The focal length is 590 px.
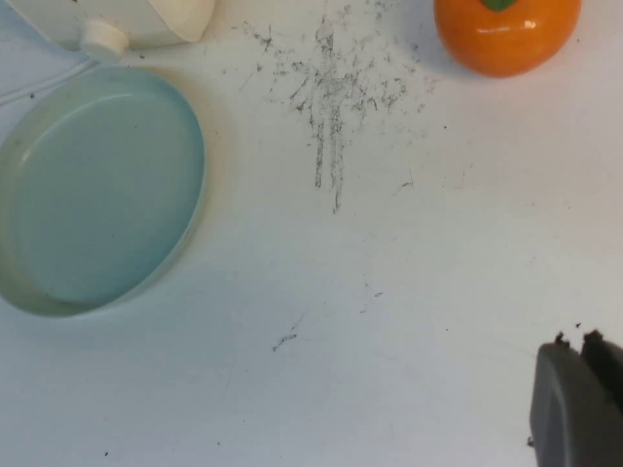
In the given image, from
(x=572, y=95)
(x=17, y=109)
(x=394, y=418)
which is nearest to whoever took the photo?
(x=394, y=418)

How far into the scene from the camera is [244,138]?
416 millimetres

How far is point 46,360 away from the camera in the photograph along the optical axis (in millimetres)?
409

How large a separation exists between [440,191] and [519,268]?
0.066m

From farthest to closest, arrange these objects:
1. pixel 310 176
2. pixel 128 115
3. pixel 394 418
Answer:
pixel 128 115
pixel 310 176
pixel 394 418

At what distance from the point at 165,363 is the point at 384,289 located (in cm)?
14.7

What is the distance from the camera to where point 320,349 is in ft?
1.121

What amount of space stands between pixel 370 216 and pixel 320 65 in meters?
0.123

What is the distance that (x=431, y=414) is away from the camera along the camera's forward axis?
1.007 ft

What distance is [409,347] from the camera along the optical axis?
1.062 ft

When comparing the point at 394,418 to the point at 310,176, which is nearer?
the point at 394,418

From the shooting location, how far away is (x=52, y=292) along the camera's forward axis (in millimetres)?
424

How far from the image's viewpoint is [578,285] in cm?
30.3

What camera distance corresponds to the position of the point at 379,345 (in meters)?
0.330

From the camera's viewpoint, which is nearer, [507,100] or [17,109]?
[507,100]

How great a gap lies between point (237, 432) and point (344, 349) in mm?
79

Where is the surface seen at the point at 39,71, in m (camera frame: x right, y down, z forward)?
(-0.230, -0.138, 0.519)

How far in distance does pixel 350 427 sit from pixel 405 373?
0.043 meters

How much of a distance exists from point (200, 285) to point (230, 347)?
0.048 m

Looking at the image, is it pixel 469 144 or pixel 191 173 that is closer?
pixel 469 144

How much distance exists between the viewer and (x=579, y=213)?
31.5cm

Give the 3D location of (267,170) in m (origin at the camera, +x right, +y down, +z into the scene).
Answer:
(-0.030, -0.042, 0.399)

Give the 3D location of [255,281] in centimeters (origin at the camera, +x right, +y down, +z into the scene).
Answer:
(-3.5, 3.1, 37.3)
